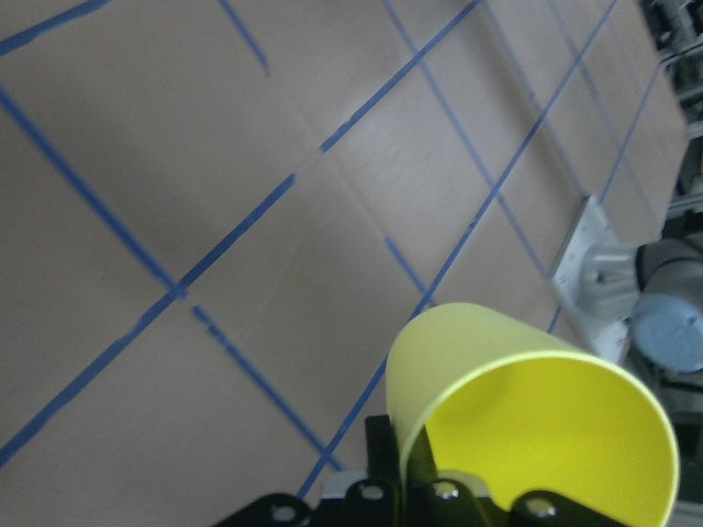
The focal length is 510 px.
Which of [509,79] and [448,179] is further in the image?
[509,79]

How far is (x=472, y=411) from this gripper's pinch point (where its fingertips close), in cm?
5.4

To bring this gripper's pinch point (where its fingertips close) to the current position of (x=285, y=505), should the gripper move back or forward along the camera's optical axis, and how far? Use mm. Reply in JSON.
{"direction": "back", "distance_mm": 54}

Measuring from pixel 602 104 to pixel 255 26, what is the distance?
34.60 inches

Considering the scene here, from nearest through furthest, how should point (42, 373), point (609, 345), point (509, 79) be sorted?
point (42, 373)
point (509, 79)
point (609, 345)

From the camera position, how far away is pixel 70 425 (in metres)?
0.400

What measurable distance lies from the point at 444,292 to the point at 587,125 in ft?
2.019

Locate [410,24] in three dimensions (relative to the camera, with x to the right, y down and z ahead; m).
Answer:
(0.082, -0.354, 0.748)

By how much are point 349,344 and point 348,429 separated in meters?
0.095

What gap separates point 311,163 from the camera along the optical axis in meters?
0.594

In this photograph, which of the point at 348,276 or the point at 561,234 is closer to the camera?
the point at 348,276

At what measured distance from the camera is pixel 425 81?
75.4 cm

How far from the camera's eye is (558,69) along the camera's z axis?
40.32 inches

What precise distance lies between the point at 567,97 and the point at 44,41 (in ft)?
3.059

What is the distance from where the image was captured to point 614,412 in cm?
15.8

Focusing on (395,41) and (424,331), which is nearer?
(424,331)

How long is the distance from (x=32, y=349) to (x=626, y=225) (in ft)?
3.743

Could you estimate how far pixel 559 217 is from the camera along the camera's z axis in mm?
947

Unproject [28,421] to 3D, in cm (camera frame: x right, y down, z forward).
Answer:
(-24.6, 11.8, 38.3)

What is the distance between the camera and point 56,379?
0.399 meters

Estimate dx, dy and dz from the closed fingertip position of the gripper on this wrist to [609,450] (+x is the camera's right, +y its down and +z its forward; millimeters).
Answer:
(69, 2, 2)

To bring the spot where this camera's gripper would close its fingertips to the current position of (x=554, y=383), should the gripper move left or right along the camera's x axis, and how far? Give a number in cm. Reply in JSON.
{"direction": "right", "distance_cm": 5.9}

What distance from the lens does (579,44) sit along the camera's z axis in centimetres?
110.3

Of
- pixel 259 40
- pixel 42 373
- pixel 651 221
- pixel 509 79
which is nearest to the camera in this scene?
pixel 42 373

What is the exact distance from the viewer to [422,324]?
19.5 centimetres

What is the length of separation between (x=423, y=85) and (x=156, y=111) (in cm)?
41.0

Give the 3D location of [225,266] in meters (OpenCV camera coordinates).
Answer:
(-0.128, 0.001, 0.506)
